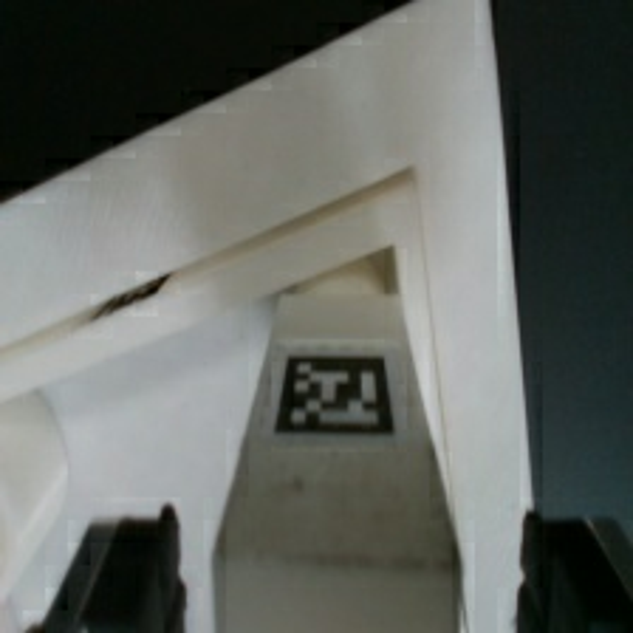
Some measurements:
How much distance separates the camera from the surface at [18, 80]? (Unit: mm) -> approx. 137 millimetres
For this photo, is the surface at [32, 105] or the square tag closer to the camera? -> the square tag
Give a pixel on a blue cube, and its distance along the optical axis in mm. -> No blue cube in view, so I can't say.
